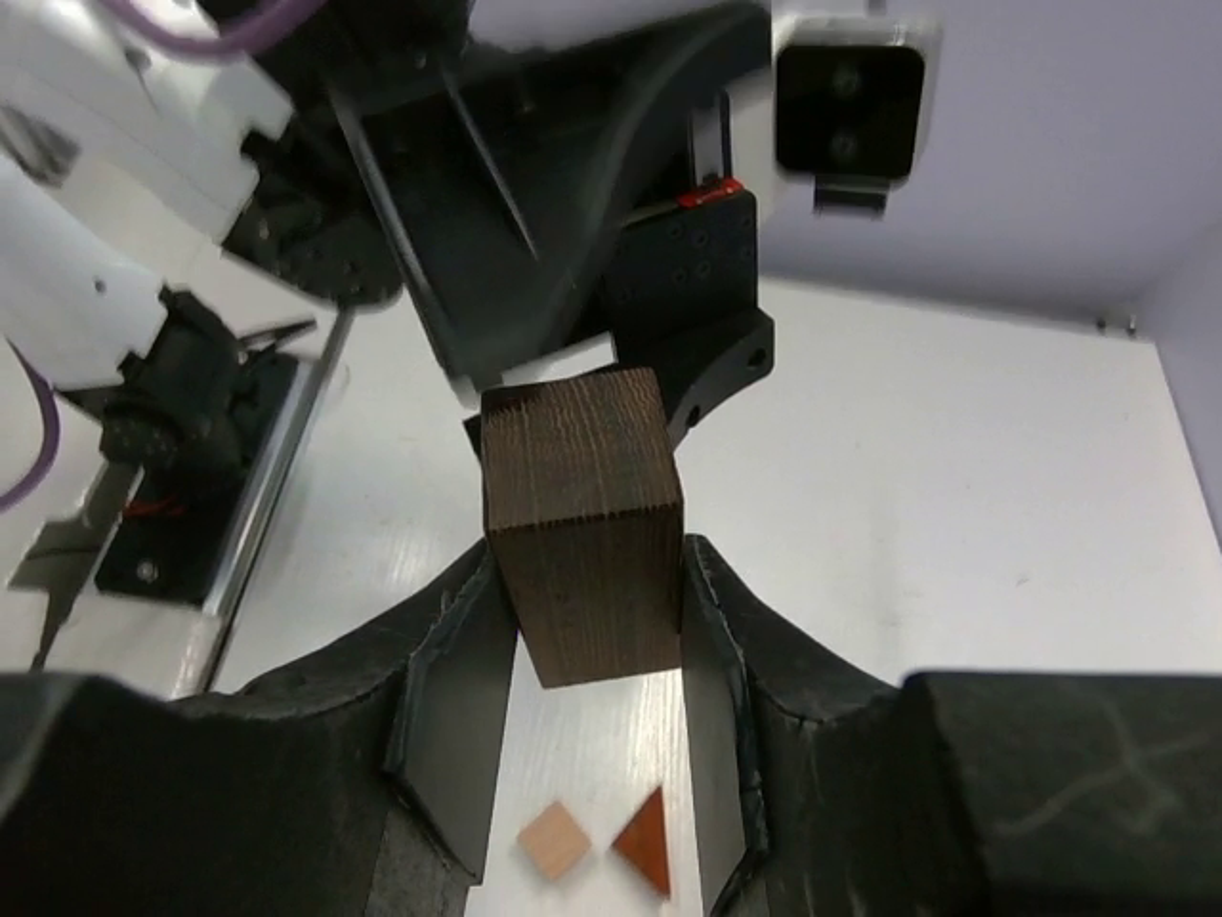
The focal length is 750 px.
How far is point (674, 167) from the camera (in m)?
0.202
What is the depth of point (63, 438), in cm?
54.2
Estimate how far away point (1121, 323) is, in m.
0.715
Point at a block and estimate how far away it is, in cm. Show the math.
Pixel: (579, 514)
Opposite edges: (489, 544), (681, 512)
Span in the image = √((681 − 489)² + (544 − 512)²) = 195 px
Actual span ≈ 2.9 cm
Depth = focal length × actual span ÷ span in the image = 750 × 2.9 ÷ 195 = 11.2 cm
